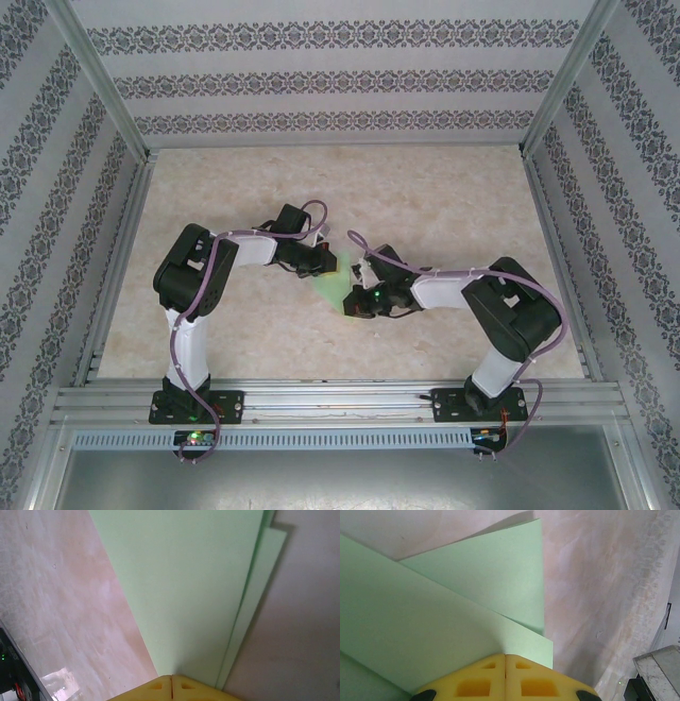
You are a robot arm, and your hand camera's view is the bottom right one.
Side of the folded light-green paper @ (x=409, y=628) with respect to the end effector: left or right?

left

